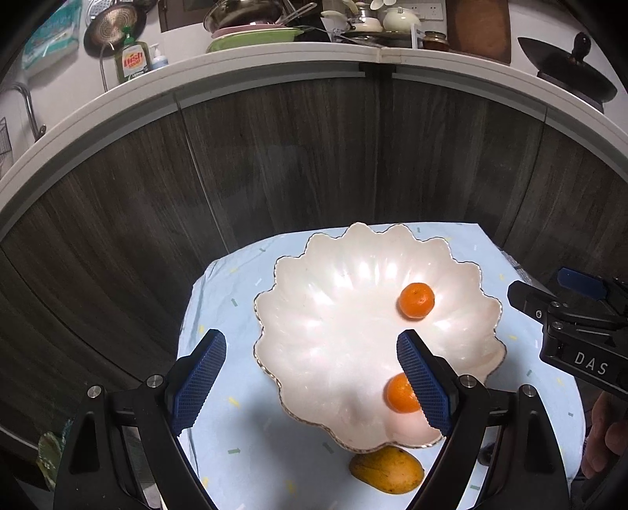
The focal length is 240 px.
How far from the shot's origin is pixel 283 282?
290 millimetres

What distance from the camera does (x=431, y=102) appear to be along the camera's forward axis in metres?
0.366

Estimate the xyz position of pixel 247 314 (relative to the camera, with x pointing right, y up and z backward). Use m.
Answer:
(-0.087, -0.066, -0.321)

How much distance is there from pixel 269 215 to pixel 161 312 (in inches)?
12.06

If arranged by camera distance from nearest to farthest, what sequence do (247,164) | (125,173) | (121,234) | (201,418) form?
(201,418), (125,173), (121,234), (247,164)

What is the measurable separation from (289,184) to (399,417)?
1.435 feet

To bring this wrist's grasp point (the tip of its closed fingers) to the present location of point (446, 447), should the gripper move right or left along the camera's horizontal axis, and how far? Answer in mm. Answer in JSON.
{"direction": "right", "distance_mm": 37}

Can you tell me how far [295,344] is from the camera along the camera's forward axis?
10.61 inches

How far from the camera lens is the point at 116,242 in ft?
0.980

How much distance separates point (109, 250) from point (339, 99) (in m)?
0.516

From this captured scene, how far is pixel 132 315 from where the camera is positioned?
380mm

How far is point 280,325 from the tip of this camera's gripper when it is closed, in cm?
14.5

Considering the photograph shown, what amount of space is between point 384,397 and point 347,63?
0.576m

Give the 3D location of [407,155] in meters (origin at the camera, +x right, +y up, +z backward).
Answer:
(0.229, 0.266, -0.501)

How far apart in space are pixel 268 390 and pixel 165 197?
32.0cm

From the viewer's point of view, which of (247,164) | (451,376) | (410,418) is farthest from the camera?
(247,164)

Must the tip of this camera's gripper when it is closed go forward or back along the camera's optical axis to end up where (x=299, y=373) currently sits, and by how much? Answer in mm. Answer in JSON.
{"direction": "forward", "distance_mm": 109}

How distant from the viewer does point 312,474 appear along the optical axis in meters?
0.178

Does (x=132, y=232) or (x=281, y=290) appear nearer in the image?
(x=281, y=290)

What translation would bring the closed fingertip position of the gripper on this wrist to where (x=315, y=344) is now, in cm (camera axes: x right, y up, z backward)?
(0.5, -5.8, -14.8)

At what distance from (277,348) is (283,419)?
8.3 centimetres

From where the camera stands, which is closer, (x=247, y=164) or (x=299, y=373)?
(x=299, y=373)

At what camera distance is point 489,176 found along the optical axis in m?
0.356

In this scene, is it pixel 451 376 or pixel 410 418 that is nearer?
pixel 451 376

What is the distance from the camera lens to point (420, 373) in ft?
0.273

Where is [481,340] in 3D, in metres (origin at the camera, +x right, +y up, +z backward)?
(0.196, -0.085, -0.218)

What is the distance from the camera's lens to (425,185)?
1.658 ft
